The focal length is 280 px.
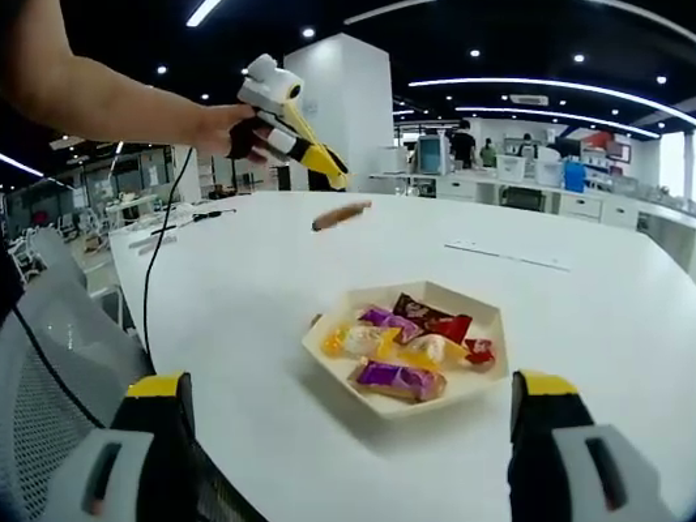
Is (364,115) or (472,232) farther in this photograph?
(364,115)

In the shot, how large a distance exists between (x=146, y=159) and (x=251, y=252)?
21.806ft

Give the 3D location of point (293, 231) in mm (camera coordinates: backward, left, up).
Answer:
(-786, 160, 85)

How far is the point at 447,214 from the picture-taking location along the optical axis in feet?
2.92

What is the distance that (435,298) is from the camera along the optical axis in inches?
13.71

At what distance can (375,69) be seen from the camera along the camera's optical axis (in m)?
2.94

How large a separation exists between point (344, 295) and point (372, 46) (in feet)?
12.53

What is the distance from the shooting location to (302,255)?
597 mm

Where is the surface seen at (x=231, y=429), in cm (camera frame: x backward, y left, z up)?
(-19.0, 10.1, -14.7)

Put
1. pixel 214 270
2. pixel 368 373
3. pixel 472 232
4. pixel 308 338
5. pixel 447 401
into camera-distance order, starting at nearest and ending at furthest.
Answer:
pixel 447 401 → pixel 368 373 → pixel 308 338 → pixel 214 270 → pixel 472 232

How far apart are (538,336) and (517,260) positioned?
0.27 metres

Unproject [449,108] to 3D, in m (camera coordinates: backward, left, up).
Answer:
(-5.186, -2.280, 3.420)

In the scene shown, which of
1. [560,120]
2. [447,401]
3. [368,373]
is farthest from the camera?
[560,120]

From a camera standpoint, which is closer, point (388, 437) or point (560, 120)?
point (388, 437)

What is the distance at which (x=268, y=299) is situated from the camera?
41.3 centimetres

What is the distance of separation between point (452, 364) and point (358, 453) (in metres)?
0.13

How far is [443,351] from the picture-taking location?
236 millimetres

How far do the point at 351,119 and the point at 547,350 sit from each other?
311.2cm

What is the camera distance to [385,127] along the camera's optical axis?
10.870 ft

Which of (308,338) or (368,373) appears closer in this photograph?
(368,373)

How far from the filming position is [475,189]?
7.324 ft

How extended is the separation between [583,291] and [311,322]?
0.45 meters

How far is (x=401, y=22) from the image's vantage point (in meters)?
2.46
